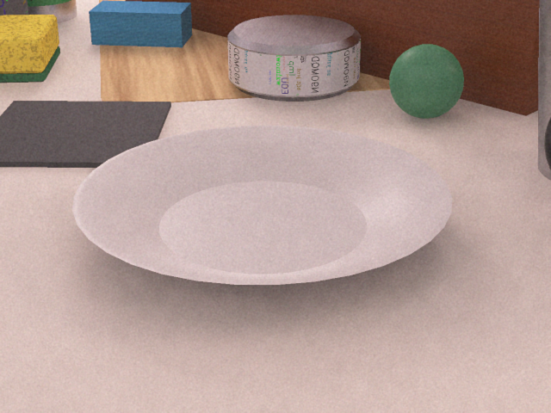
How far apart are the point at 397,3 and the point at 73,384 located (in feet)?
1.19

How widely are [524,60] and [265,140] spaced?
17.0cm

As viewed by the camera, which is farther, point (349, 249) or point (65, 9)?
point (65, 9)

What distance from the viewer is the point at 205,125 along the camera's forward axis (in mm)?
537

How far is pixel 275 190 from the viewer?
0.44m

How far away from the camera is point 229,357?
0.33m

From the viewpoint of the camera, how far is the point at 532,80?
1.768 feet

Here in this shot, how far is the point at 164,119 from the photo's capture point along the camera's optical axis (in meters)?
0.54

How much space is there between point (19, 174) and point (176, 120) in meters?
0.11

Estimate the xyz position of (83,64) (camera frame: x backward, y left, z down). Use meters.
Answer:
(-0.646, 0.133, -0.099)

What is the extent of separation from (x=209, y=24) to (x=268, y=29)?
0.446 ft

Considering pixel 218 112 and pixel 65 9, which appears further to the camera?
pixel 65 9

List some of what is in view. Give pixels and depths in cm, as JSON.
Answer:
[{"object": "can", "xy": [294, 58], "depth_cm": 55.6}, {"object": "ball", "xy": [426, 81], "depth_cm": 51.8}]

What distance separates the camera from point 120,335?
13.34 inches

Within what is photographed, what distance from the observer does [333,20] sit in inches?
24.12

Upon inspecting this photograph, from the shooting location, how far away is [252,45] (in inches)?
22.22

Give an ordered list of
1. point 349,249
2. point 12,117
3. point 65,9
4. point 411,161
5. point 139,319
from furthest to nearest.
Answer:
point 65,9
point 12,117
point 411,161
point 349,249
point 139,319

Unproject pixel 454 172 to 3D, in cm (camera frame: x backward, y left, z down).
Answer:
(-47.3, -9.1, -1.7)
